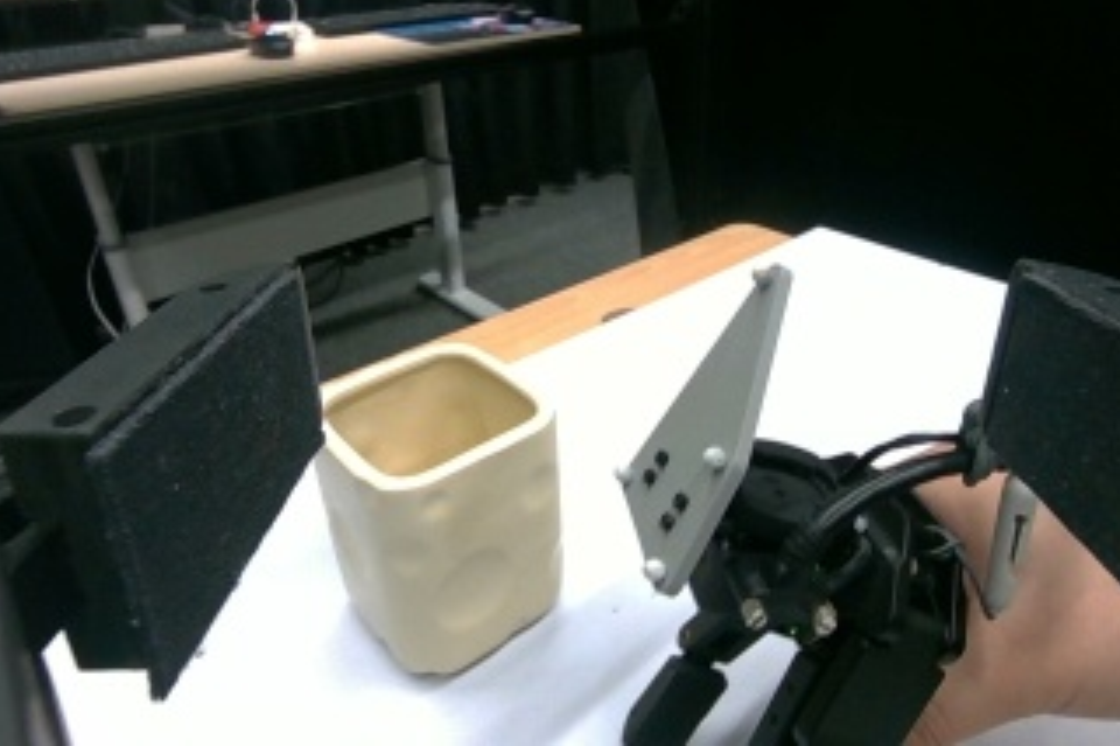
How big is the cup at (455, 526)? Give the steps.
Real size: about 13.0 cm
Endpoints: (412, 353), (487, 652)
Size in pixels = sqrt((487 - 412)^2 + (652 - 353)^2) = 308 px
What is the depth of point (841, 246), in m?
0.714
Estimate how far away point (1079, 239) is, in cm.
102.4
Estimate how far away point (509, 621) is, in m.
0.319
